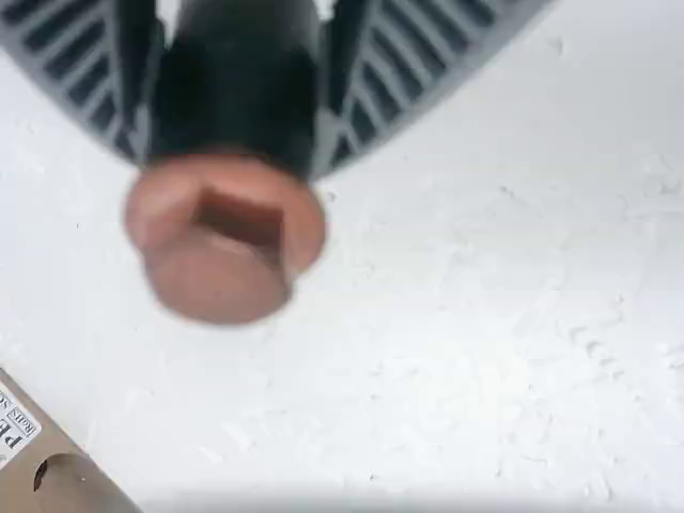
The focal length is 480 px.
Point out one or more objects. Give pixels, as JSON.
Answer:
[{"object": "black sleeve", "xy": [232, 80]}, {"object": "copper bolt", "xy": [226, 234]}]

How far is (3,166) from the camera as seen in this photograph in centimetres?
24.0
